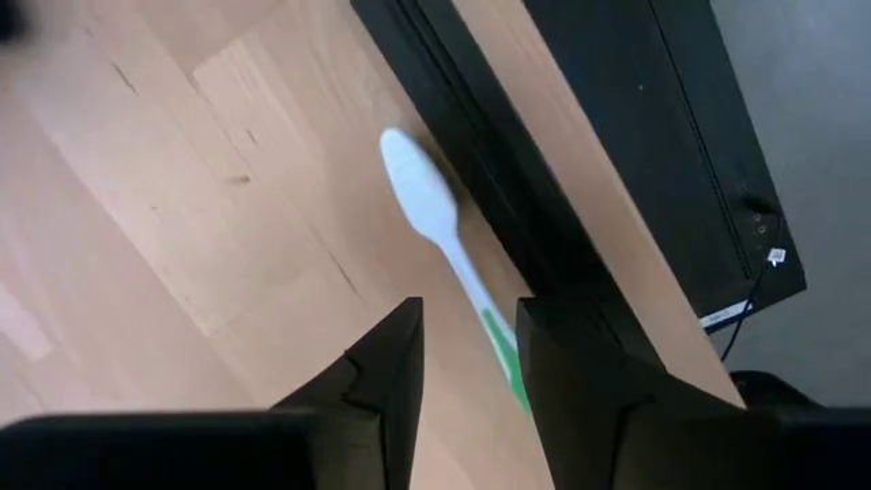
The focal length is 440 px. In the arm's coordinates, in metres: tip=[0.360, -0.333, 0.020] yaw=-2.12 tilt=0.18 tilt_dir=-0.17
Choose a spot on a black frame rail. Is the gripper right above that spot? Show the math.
Black frame rail: at (511, 191)
Spot straight below the gripper: (474, 290)
Error right in the image ≈ 0.009 m
Error up in the image ≈ 0.030 m
Image right, in the arm's axes = (cos(yaw), sin(yaw)) = (cos(-2.12), sin(-2.12)) = (-0.522, -0.853)
Image up, in the arm's axes = (-sin(yaw), cos(yaw)) = (0.853, -0.522)
Move = error right * image right + error up * image up = 0.009 * (-0.522, -0.853) + 0.030 * (0.853, -0.522) = (0.021, -0.023) m
New position = tip + move = (0.360, -0.333) + (0.021, -0.023) = (0.381, -0.356) m
Length of the move = sqrt(0.021^2 + (-0.023)^2) = 0.031 m
Lined up (within 0.02 m)? 0.031 >= 0.02, so no
